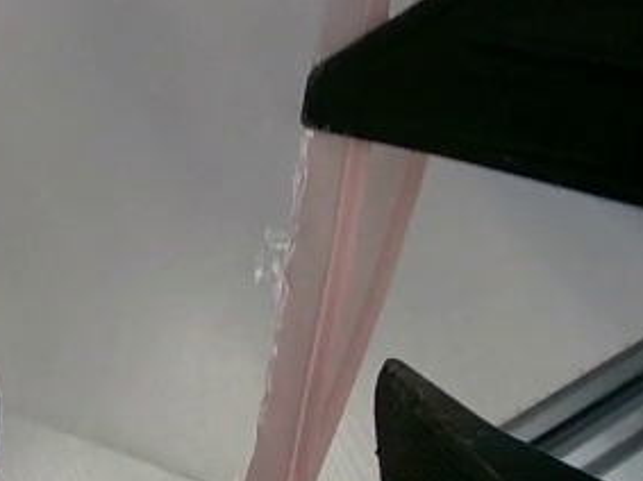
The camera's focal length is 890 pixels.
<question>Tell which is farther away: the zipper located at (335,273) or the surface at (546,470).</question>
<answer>the zipper located at (335,273)</answer>
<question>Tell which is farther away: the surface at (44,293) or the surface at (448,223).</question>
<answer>the surface at (448,223)</answer>
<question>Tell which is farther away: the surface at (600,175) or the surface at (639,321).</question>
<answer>the surface at (639,321)</answer>
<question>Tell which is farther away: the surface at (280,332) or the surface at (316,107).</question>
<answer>the surface at (280,332)</answer>
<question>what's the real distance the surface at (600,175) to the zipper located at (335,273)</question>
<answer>237 mm</answer>
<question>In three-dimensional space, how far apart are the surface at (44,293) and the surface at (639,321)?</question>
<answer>301 mm</answer>
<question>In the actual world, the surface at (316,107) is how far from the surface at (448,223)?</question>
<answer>252 mm</answer>
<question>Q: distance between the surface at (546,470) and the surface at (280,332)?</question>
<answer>294 mm</answer>
